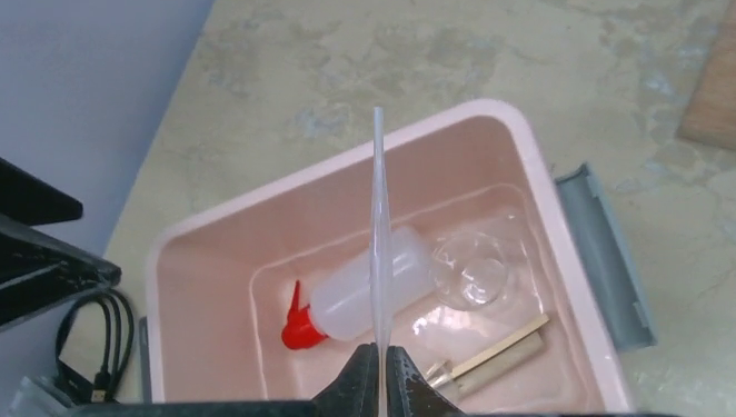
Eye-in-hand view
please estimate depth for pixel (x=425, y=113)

I'd say 46.9 centimeters.

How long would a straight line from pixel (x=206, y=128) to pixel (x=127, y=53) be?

Around 12.6 centimeters.

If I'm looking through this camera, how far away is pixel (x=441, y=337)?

Its depth is about 40.1 centimeters.

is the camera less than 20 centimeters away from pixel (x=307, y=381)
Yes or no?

No

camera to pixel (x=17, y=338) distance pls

Approximately 57.3 centimeters.

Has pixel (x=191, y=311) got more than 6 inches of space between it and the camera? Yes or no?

Yes

